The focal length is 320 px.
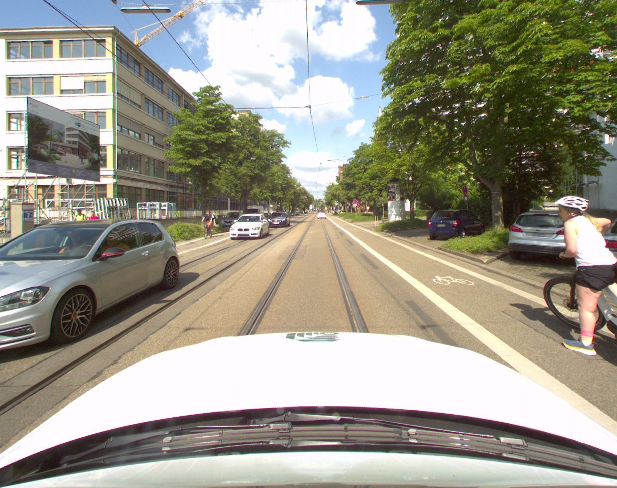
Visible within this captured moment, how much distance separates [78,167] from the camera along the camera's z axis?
1786 cm

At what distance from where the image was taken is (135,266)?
5.32 m

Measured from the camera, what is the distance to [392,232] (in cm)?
2169

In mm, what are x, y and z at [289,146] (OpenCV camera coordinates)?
(-2157, -11133, 36296)

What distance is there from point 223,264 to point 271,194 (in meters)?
47.7

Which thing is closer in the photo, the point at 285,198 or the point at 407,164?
the point at 407,164

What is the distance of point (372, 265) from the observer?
898cm

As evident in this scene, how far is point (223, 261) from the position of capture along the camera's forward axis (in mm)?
10101

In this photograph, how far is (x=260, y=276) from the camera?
25.1 feet

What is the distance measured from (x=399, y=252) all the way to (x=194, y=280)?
7.54m

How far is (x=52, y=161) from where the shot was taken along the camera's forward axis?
16.1m

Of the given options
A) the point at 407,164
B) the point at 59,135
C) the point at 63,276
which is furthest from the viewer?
the point at 407,164

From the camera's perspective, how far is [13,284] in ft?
12.2

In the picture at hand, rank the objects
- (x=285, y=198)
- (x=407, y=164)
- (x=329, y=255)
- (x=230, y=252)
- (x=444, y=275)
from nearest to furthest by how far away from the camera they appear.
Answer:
(x=444, y=275) < (x=329, y=255) < (x=230, y=252) < (x=407, y=164) < (x=285, y=198)

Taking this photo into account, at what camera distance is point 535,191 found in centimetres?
1824

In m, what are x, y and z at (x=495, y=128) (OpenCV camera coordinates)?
(7.66, -4.65, 12.78)

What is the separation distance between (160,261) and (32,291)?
2.41 metres

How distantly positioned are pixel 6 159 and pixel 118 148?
11746 mm

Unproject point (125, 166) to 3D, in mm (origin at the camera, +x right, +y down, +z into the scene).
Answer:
(-24666, -10347, 42952)

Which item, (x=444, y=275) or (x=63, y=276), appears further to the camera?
(x=444, y=275)

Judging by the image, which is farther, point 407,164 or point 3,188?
point 3,188

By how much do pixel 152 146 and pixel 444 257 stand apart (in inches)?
1662

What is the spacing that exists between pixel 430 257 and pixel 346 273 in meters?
4.14
